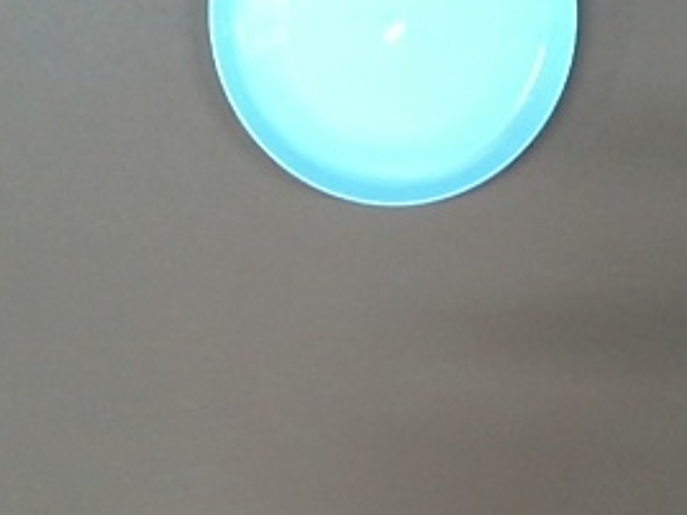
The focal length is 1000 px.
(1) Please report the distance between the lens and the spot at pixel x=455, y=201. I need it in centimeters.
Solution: About 54.4 cm.
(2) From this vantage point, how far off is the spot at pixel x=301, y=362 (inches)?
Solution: Somewhere near 22.5 in.
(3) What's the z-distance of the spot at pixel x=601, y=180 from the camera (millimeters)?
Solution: Looks like 535 mm.
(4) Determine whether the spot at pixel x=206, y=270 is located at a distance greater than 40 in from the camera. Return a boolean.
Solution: false
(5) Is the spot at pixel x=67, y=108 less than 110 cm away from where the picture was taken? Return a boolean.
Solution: true
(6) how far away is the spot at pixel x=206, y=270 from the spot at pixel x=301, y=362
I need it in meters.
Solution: About 0.074 m.
